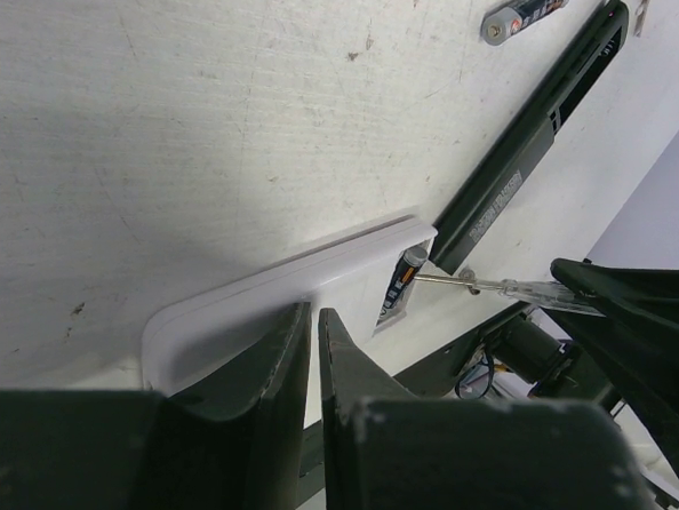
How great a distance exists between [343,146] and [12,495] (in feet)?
0.42

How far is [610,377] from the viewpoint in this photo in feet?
0.71

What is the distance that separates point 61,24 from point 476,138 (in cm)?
17.3

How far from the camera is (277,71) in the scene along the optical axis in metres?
0.11

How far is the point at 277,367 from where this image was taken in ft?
0.30

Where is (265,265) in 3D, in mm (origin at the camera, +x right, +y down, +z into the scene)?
(-25, 4, 152)

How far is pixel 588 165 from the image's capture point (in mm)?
386

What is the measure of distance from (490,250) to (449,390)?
28.9 centimetres

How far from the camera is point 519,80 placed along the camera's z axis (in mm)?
205

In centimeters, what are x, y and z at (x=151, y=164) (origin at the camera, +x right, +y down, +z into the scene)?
(-4.2, -2.0, 10.0)

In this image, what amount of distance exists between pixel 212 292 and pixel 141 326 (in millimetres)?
23

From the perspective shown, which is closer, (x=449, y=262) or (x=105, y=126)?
(x=105, y=126)

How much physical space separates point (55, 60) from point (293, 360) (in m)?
0.08

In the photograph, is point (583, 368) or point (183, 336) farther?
point (583, 368)

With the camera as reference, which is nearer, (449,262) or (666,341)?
(666,341)

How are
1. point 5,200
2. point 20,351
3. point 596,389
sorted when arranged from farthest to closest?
point 596,389
point 20,351
point 5,200

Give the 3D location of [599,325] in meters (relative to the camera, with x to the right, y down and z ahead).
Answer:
(0.130, 0.035, 0.225)

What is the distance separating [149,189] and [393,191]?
0.341 feet

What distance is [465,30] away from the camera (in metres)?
0.15

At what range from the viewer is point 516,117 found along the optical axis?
0.23m

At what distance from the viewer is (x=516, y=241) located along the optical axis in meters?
0.37

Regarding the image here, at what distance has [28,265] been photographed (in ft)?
0.31

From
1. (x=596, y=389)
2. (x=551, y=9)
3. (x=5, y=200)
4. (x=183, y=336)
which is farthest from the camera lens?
(x=596, y=389)
